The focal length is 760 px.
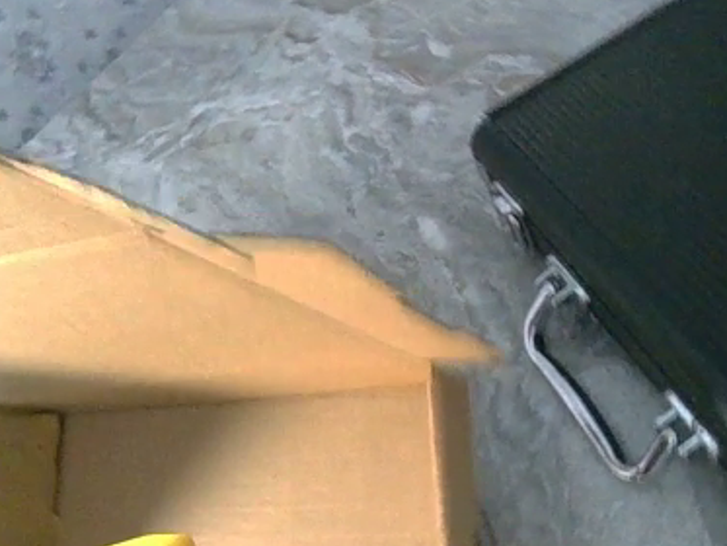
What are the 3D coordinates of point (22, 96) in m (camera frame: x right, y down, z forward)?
(-0.314, -0.164, 0.750)

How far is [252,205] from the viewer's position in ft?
1.761

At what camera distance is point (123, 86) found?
0.710 m

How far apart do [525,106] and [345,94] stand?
0.211 m

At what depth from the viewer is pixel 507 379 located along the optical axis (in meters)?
0.375

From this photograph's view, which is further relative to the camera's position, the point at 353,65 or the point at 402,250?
the point at 353,65

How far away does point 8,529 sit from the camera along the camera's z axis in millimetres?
361

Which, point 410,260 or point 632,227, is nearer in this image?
point 632,227

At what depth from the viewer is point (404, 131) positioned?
520 millimetres

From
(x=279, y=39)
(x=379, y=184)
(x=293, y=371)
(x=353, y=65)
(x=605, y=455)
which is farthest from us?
(x=279, y=39)

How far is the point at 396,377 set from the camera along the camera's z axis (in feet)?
1.030

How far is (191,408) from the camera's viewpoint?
14.62 inches

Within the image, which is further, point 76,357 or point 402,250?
point 402,250

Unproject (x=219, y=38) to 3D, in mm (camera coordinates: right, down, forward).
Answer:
(-126, -209, 699)

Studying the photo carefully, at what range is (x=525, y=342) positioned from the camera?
372mm

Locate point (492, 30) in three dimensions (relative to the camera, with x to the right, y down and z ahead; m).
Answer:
(0.095, -0.178, 0.551)

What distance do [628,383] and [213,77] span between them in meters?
0.457

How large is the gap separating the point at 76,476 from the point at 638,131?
1.046 ft

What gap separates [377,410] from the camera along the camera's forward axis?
0.332 metres

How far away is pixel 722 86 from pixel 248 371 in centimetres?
25.3

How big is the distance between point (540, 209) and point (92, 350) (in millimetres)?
200

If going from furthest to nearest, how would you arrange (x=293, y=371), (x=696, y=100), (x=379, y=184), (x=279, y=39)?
(x=279, y=39)
(x=379, y=184)
(x=696, y=100)
(x=293, y=371)

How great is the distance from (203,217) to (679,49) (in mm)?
333
